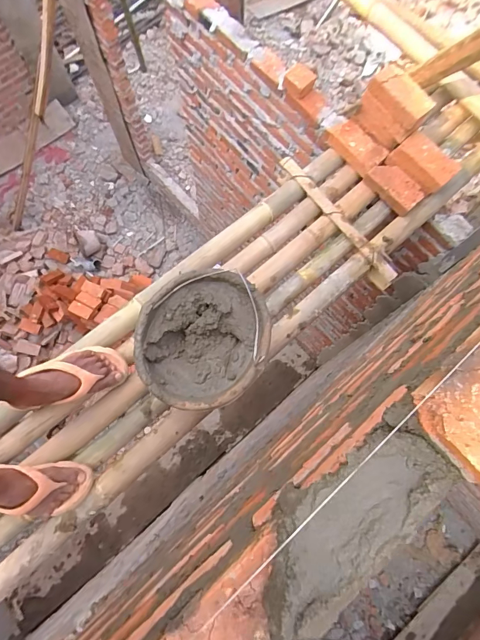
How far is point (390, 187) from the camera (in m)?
1.026
